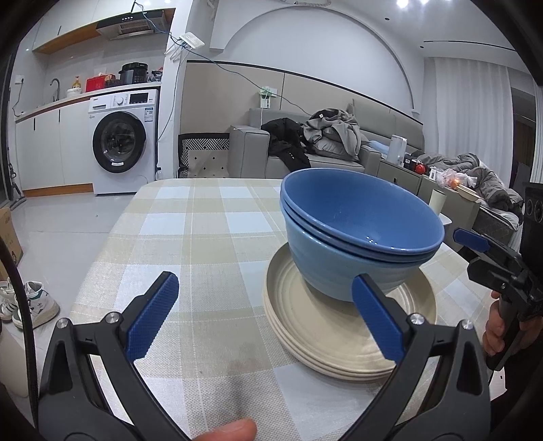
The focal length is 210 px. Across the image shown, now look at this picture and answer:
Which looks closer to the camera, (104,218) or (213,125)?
(104,218)

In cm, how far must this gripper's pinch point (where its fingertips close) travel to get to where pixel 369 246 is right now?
8.2

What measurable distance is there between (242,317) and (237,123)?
235.0 cm

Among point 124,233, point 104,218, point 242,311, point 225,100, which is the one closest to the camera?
point 242,311

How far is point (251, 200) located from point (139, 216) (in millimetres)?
309

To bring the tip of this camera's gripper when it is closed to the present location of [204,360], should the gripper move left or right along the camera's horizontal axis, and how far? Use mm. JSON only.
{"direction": "left", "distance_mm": 60}

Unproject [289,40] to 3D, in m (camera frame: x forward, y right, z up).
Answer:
(1.951, 0.338, 2.320)

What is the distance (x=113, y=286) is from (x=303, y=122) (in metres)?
2.627

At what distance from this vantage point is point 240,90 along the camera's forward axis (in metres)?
2.072

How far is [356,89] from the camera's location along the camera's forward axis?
251.7 centimetres

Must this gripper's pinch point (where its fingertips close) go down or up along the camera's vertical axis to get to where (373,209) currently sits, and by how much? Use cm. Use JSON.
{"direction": "up", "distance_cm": 4.9}

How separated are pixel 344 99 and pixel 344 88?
17.0cm

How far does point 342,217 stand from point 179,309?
25.8 cm

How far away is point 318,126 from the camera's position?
7.698 feet

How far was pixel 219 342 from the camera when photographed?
19.5 centimetres

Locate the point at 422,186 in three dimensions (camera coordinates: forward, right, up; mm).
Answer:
(1630, 1593, 323)

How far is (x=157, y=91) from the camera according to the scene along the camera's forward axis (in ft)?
5.140

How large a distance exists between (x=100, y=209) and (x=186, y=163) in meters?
1.121

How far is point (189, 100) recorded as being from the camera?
1962 mm

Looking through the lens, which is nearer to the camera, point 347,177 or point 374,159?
point 347,177

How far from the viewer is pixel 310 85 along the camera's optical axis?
227.0 centimetres

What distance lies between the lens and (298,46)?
6.609 feet

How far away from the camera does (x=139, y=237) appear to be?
1.138ft

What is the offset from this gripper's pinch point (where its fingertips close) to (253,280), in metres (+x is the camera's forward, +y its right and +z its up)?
(0.167, -0.015, -0.056)

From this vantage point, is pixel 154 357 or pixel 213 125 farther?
pixel 213 125

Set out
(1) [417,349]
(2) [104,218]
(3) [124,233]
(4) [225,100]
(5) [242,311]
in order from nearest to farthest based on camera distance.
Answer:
1. (1) [417,349]
2. (5) [242,311]
3. (3) [124,233]
4. (2) [104,218]
5. (4) [225,100]

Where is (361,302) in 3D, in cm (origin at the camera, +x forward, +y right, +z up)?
(9.8, 5.3, -4.6)
